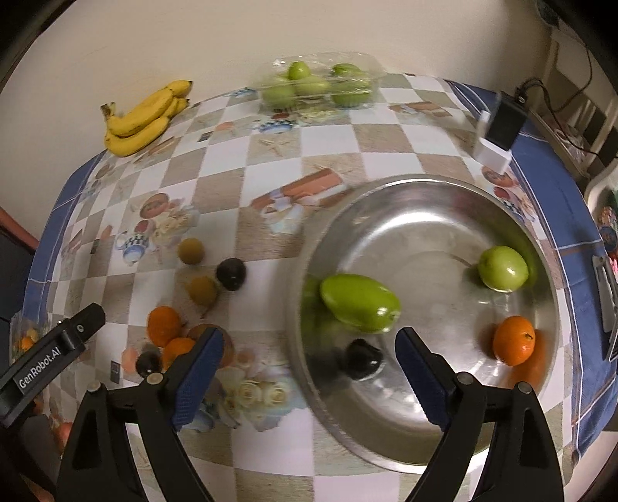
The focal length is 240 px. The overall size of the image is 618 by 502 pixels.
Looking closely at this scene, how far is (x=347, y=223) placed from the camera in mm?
183

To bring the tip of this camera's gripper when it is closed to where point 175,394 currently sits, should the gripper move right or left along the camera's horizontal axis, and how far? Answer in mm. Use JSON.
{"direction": "left", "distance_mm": 46}

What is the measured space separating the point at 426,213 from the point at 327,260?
105 mm

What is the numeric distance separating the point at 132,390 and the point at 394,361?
6.50 inches

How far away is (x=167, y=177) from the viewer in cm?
27.7

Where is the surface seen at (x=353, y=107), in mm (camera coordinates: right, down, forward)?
(66, -229, 282)

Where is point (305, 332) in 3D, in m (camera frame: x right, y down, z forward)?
(-0.002, 0.044, 0.152)

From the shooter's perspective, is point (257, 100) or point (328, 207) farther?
point (257, 100)

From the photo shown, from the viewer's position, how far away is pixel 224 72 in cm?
32.7

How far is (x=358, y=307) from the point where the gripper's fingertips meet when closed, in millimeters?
40

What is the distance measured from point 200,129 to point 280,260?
0.293 metres

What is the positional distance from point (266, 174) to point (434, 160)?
0.196 meters

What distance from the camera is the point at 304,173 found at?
239 millimetres

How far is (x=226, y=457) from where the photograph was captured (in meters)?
0.141

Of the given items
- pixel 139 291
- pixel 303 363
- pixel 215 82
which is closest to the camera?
pixel 303 363

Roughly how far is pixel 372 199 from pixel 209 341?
0.158 metres

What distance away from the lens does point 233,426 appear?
0.153 m

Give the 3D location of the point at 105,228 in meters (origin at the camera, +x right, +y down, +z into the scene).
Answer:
(-0.316, -0.057, 0.265)

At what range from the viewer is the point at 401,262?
7.38 inches

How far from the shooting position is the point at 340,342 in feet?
0.552

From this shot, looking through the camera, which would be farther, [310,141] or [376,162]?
[310,141]

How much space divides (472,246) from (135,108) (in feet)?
1.990

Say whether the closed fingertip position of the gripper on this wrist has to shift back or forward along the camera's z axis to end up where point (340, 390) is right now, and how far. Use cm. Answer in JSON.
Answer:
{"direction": "forward", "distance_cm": 1.9}

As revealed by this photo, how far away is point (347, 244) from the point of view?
0.188m

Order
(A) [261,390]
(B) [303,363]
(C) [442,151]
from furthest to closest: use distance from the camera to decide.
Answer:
(C) [442,151]
(A) [261,390]
(B) [303,363]

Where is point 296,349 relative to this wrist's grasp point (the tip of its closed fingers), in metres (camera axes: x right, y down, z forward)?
(-0.008, 0.016, 0.013)

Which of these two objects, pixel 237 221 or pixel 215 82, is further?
pixel 215 82
